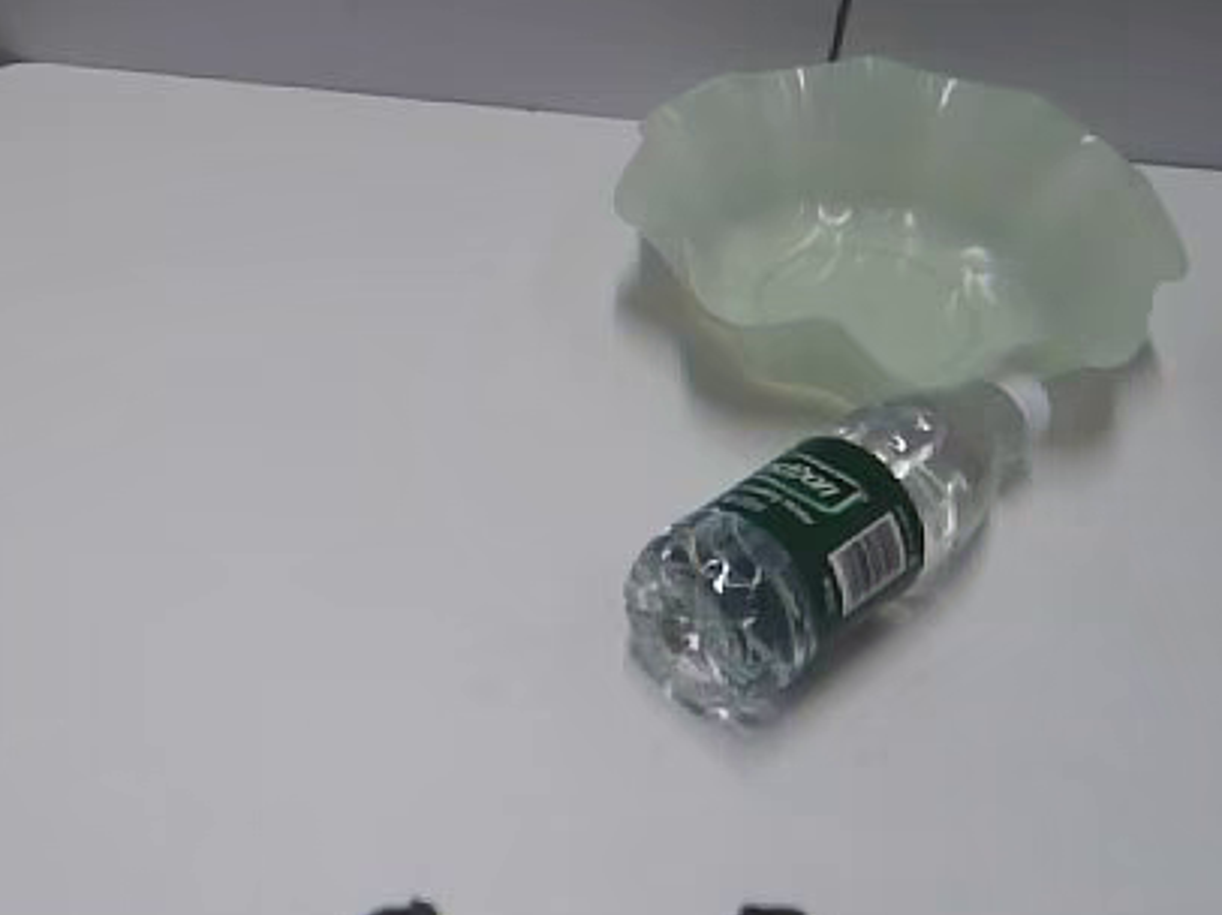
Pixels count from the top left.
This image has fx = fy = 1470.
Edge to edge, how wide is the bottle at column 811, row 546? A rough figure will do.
6 cm
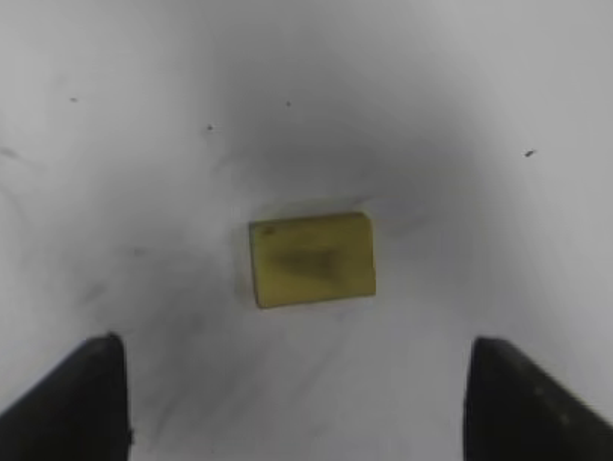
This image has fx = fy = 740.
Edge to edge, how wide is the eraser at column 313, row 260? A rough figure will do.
2 cm
